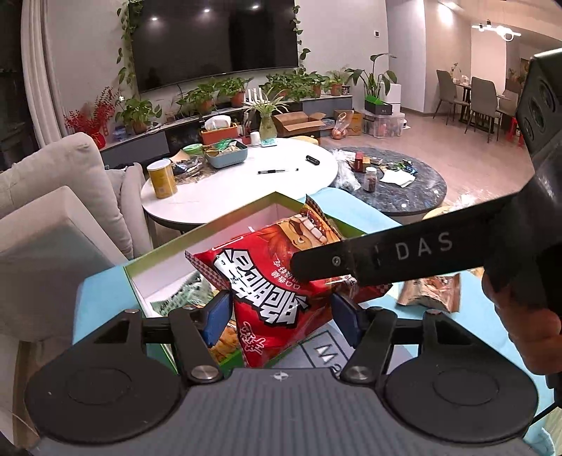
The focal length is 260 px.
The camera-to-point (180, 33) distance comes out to 1.66 m.
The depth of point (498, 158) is 2.31 m.
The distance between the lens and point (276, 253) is 0.16 m.
